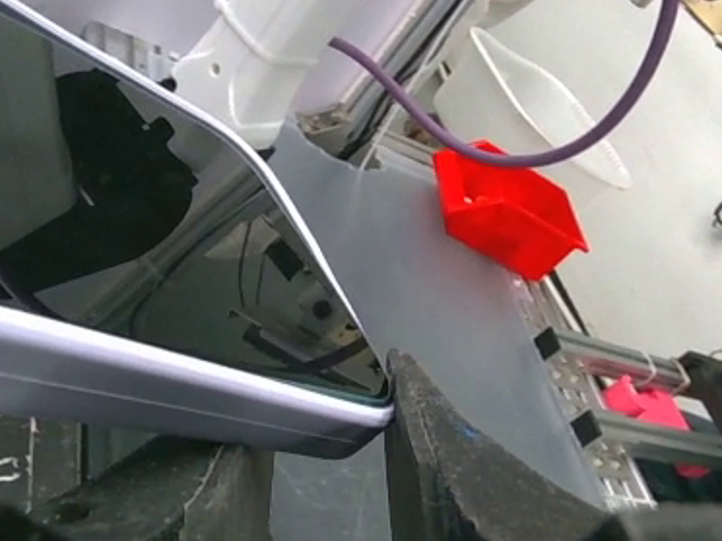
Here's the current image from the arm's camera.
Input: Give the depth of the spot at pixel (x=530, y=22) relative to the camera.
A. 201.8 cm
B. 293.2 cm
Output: B. 293.2 cm
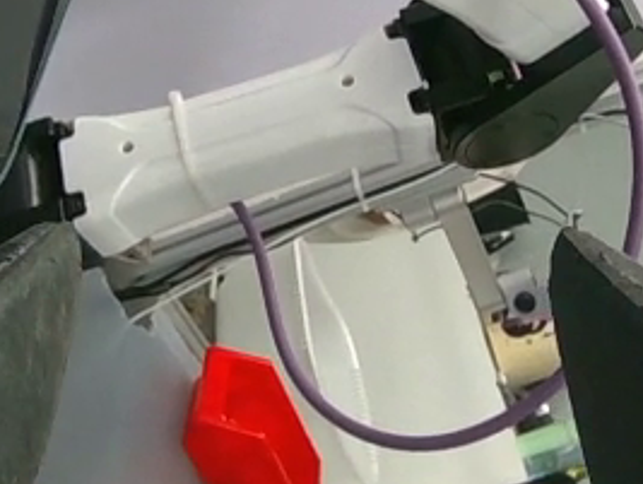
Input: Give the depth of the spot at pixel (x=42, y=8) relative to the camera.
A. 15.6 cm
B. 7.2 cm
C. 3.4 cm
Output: A. 15.6 cm
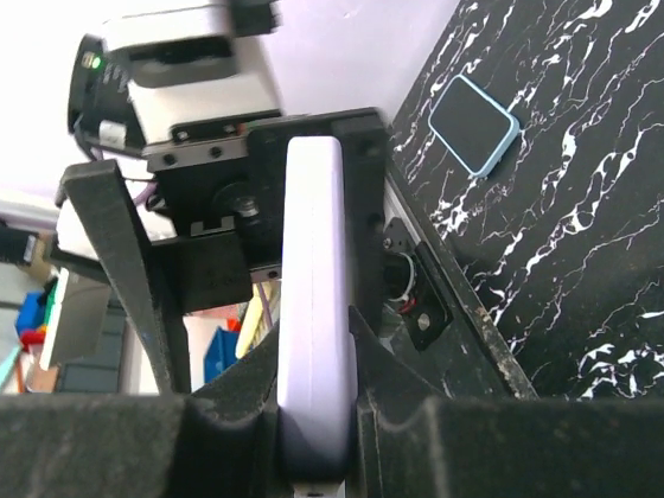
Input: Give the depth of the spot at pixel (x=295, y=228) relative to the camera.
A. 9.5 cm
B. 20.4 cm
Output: A. 9.5 cm
